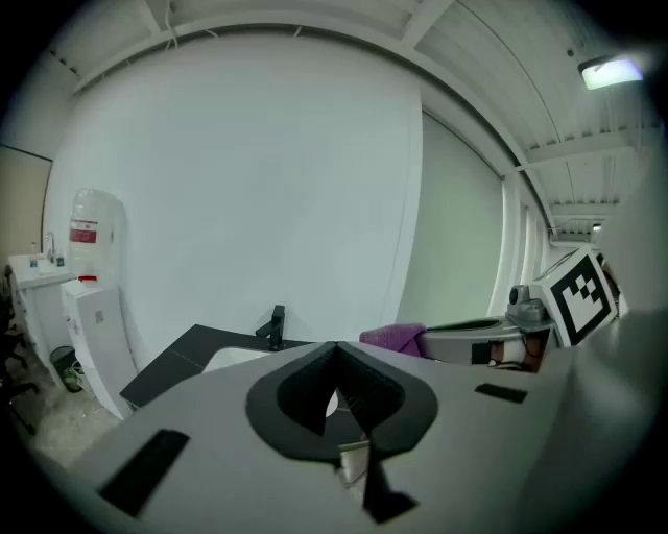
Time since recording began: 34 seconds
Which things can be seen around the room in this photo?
There is a water dispenser with a large clear bottle, a black faucet by a sink, a purple cloth, a cube with a black-and-white marker, and a ceiling light.
What's the range from the camera to pixel [390, 201]?
0.771 m
Assess if pixel [375, 201] is at a larger distance from the camera than the faucet at pixel [273, 326]. True or false?
true
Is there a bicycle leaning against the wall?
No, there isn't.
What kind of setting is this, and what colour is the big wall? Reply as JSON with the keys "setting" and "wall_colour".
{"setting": "indoor room with a sink", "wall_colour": "white"}
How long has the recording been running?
34 seconds
Tell me the distance from the viewpoint to the cloth at pixel [396, 337].
0.160 m
